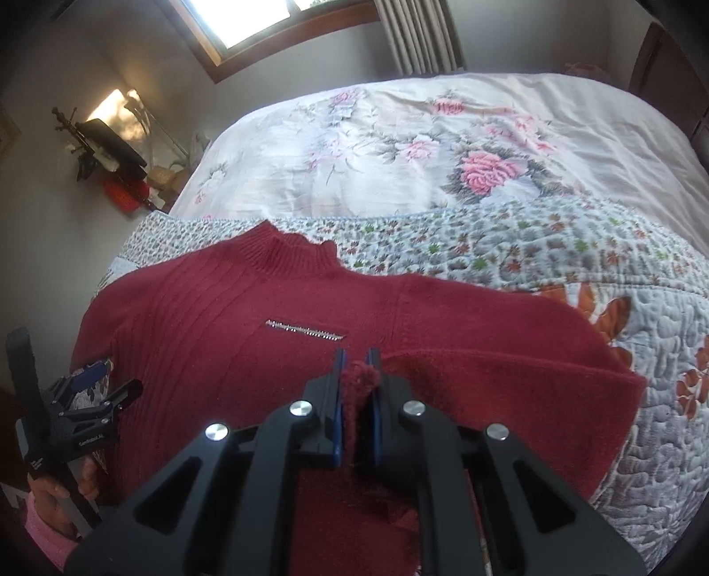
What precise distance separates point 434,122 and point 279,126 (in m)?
0.603

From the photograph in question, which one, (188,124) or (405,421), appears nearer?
(405,421)

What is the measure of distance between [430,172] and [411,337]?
1.509 feet

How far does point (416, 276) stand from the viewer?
256mm

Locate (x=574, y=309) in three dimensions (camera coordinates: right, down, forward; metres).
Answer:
(0.164, 0.014, 0.155)

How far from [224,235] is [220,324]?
216mm

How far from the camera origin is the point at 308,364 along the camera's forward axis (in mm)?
193

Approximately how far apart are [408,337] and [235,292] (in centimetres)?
20.7

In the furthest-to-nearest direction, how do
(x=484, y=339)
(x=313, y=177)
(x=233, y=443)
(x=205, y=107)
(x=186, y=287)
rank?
(x=205, y=107) → (x=313, y=177) → (x=186, y=287) → (x=484, y=339) → (x=233, y=443)

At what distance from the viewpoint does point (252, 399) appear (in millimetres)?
183

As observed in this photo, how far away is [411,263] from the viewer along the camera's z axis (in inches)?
11.43

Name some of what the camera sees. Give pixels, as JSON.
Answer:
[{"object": "sleeve cuff", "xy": [364, 377]}]

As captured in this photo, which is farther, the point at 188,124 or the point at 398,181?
the point at 188,124

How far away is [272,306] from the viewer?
10.48 inches

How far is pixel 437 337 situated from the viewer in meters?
0.180

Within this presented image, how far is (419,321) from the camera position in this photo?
19.8 centimetres

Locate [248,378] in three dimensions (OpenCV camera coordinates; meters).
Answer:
(-0.085, 0.069, 0.197)

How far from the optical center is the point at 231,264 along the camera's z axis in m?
0.343
